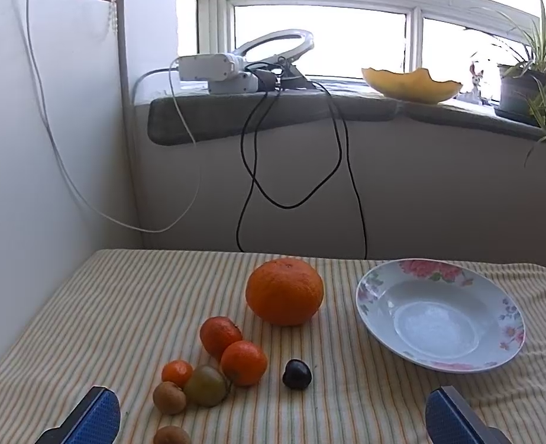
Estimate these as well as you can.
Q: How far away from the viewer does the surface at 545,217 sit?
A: It's roughly 58.3 centimeters from the lens.
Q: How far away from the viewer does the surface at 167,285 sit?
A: It's roughly 40.0 centimeters from the lens.
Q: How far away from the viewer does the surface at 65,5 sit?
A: It's roughly 37.2 centimeters from the lens.
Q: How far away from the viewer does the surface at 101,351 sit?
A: It's roughly 30.2 centimeters from the lens.
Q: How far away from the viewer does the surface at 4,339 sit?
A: It's roughly 29.4 centimeters from the lens.
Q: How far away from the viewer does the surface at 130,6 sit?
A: It's roughly 53.1 centimeters from the lens.
